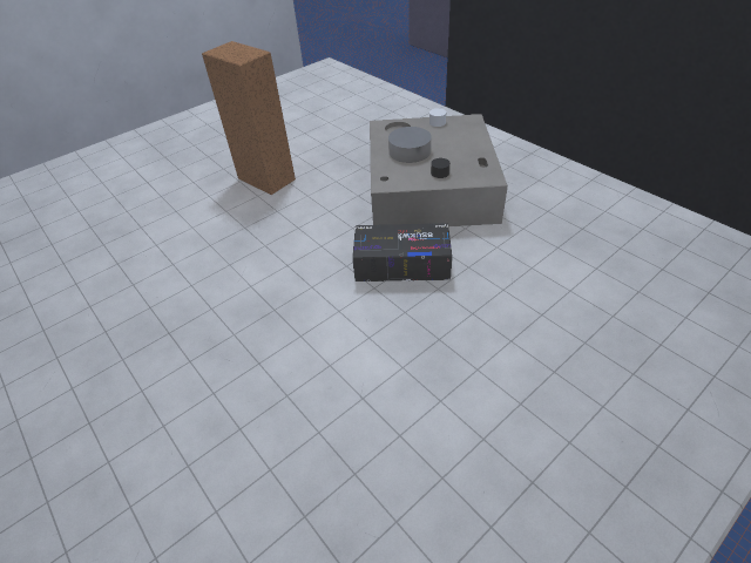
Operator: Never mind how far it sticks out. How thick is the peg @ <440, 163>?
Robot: around 0.7 in
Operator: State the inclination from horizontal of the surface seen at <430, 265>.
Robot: around 90°
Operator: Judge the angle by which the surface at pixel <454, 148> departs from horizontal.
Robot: around 0°
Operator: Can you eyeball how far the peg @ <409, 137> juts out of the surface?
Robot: around 0.6 in
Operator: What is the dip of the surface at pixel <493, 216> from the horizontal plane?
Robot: around 90°
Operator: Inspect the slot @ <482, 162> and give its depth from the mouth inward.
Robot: around 0.3 in
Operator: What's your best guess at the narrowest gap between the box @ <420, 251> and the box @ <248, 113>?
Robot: around 4.9 in
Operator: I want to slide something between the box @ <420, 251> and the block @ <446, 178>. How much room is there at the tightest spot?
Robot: around 1.0 in
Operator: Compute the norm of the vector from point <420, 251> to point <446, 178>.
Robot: around 3.3 in
